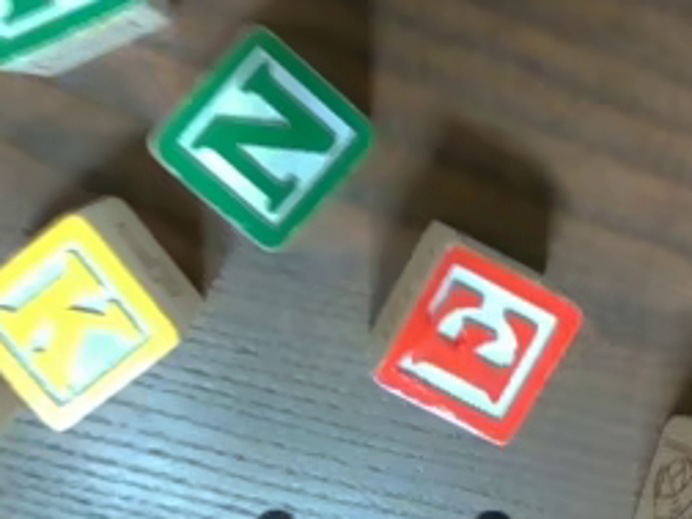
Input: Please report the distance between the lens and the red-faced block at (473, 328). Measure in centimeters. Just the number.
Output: 16.4
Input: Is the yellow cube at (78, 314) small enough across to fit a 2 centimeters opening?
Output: No
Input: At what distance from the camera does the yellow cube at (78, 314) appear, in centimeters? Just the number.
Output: 16.0
